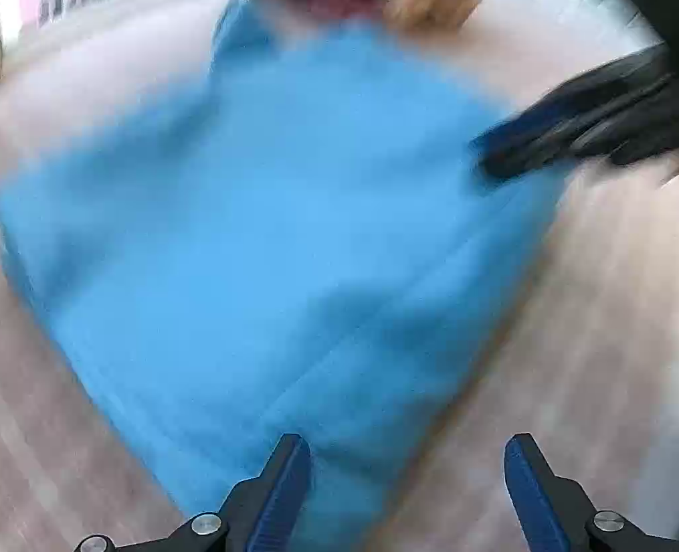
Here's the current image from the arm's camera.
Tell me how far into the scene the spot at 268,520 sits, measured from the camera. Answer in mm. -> 77 millimetres
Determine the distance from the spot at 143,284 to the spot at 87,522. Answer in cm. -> 11.1 centimetres
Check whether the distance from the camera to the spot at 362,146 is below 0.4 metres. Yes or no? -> Yes
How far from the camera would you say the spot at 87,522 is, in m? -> 0.134 metres
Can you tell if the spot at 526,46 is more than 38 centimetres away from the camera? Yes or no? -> Yes
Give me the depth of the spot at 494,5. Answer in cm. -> 59.8 centimetres
